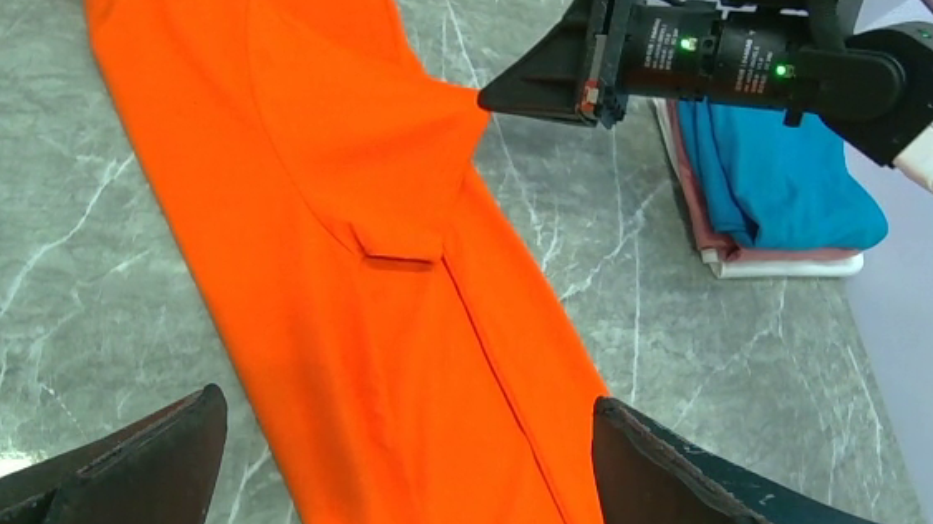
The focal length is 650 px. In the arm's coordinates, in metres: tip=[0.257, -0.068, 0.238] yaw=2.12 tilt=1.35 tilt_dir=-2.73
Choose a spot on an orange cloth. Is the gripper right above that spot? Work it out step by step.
Orange cloth: pixel (421, 380)
Where the gripper would land: (188, 522)
Gap right in the picture: about 0.133 m
Gap up in the picture: about 0.102 m
Picture right, in the arm's axes = (cos(yaw), sin(yaw)) = (cos(2.12), sin(2.12)) = (-0.522, 0.853)
Picture up, in the arm's axes = (-sin(yaw), cos(yaw)) = (-0.853, -0.522)
Move = gap right * picture right + gap up * picture up = 0.133 * (-0.522, 0.853) + 0.102 * (-0.853, -0.522) = (-0.156, 0.060) m
Target = tip + move = (0.257, -0.068) + (-0.156, 0.060) = (0.101, -0.008) m
Length of the move = sqrt((-0.156)^2 + 0.060^2) = 0.167 m
Lined up (within 0.02 m)? 0.167 >= 0.02, so no
